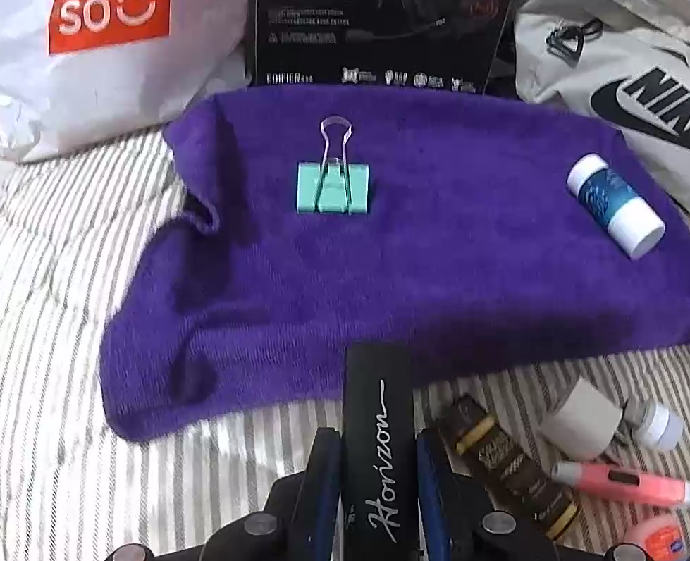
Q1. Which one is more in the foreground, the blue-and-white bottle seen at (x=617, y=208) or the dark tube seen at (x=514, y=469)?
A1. the dark tube

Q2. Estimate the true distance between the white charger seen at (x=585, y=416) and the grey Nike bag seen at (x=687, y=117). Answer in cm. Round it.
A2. approximately 29 cm

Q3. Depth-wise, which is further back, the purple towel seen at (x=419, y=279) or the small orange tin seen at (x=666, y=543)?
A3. the purple towel

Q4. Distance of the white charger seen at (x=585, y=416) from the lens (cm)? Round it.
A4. approximately 16 cm

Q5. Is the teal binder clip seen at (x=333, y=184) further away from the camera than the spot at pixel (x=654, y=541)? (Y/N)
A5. Y

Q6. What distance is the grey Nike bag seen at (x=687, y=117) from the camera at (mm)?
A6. approximately 261 mm

